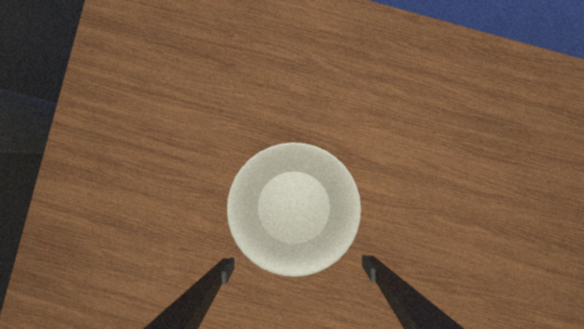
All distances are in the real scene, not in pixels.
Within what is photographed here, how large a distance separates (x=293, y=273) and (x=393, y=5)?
0.707 m

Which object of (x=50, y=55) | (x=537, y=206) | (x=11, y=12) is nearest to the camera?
(x=537, y=206)

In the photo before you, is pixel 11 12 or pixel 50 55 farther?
pixel 50 55

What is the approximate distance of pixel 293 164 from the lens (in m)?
0.346

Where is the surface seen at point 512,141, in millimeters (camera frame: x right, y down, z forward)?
(278, -29, 351)

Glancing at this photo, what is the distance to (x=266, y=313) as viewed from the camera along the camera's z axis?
35.7 centimetres

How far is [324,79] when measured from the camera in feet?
1.160

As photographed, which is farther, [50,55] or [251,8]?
[50,55]

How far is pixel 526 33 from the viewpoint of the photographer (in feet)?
2.220

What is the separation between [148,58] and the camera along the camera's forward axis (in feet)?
1.170

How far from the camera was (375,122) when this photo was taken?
0.353 metres

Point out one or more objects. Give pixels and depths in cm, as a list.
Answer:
- plate [294, 209]: 35.2 cm

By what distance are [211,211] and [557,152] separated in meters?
0.445

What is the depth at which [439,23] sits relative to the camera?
35.1 cm

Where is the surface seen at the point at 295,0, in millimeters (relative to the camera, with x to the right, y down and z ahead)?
(4, -208, 353)

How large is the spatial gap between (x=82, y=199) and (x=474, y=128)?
51.0cm

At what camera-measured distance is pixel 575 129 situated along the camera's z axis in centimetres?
35.0

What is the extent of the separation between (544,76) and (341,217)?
0.311 meters
